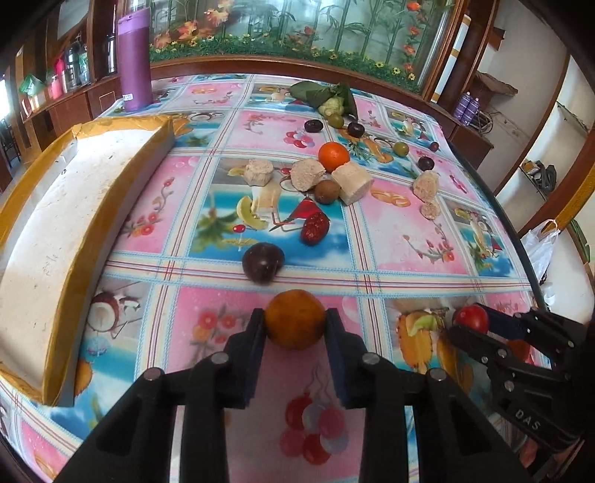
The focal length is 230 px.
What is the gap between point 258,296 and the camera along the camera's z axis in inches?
5.71

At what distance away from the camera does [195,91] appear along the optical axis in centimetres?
34.6

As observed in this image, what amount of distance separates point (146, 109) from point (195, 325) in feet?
1.37

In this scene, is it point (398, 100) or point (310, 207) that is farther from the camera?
point (398, 100)

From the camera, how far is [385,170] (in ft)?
0.87

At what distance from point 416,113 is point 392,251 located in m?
0.48

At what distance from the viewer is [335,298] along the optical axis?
154mm

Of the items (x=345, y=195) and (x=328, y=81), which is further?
(x=328, y=81)

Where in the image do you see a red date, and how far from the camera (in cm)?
(314,229), 16.7 cm

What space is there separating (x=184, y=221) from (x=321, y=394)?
0.16 meters

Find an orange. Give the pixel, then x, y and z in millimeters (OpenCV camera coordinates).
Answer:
[296, 318], at (1, 29, 103)

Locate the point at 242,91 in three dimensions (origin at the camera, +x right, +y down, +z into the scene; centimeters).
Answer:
(-10.2, -32.7, 35.9)

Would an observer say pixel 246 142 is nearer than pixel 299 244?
No

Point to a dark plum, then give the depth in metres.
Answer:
(262, 261), 0.138 metres

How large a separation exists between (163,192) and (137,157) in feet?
0.14

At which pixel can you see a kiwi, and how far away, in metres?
(327,191), 0.190 metres

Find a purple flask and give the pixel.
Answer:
(134,60)

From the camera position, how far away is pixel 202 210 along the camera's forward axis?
0.581 feet

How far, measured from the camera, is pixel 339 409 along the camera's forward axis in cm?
11.1

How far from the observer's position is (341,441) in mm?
99

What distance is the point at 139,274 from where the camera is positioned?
5.34 inches

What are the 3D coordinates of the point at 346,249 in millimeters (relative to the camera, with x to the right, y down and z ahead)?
(42, -5, 179)
